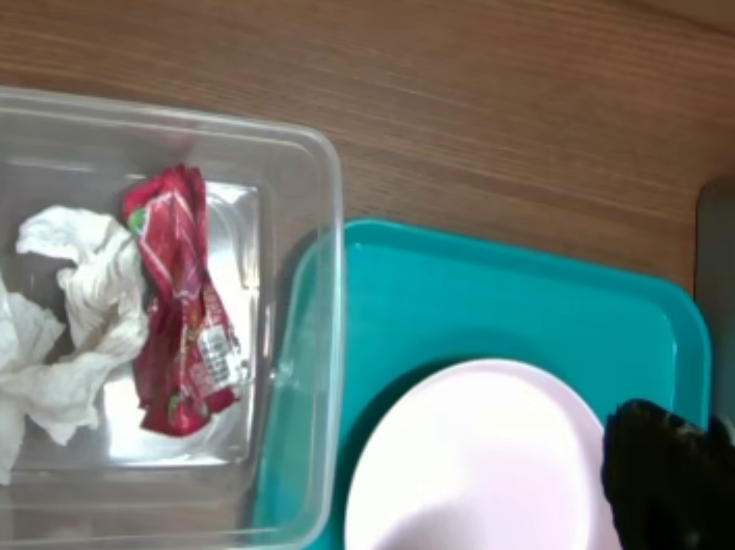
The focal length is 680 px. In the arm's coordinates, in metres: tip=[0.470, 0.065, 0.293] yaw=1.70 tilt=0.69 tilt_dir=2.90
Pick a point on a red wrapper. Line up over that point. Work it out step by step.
Red wrapper: pixel (185, 370)
Where the gripper would land: (140, 340)
Error right in the picture ≈ 0.023 m
Error up in the picture ≈ -0.014 m
Picture right, in the arm's axes = (cos(yaw), sin(yaw)) = (cos(1.70), sin(1.70)) = (-0.129, 0.992)
Picture up, in the arm's axes = (-sin(yaw), cos(yaw)) = (-0.992, -0.129)
Move = error right × picture right + error up × picture up = 0.023 × (-0.129, 0.992) + (-0.014) × (-0.992, -0.129) = (0.011, 0.025) m
Goal = tip + move = (0.470, 0.065) + (0.011, 0.025) = (0.481, 0.090) m
Distance to move = √(0.011² + 0.025²) = 0.027 m
Lined up already (within 0.02 m)? 0.027 ≥ 0.02, so no
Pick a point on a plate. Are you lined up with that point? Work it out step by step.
Plate: pixel (480, 463)
Where the gripper would land: (140, 340)
Error right in the picture ≈ 0.213 m
Error up in the picture ≈ -0.077 m
Picture right, in the arm's axes = (cos(yaw), sin(yaw)) = (cos(1.70), sin(1.70)) = (-0.129, 0.992)
Picture up, in the arm's axes = (-sin(yaw), cos(yaw)) = (-0.992, -0.129)
Move = error right × picture right + error up × picture up = 0.213 × (-0.129, 0.992) + (-0.077) × (-0.992, -0.129) = (0.049, 0.221) m
Goal = tip + move = (0.470, 0.065) + (0.049, 0.221) = (0.519, 0.286) m
Distance to move = √(0.049² + 0.221²) = 0.226 m
Lined up (within 0.02 m)? 0.226 ≥ 0.02, so no
